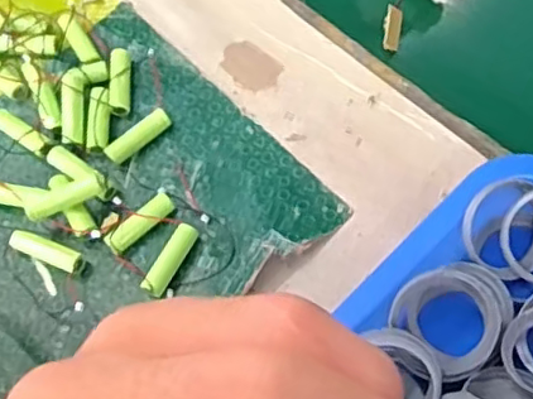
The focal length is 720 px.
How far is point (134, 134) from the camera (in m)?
0.494
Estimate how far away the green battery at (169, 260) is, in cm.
46.1
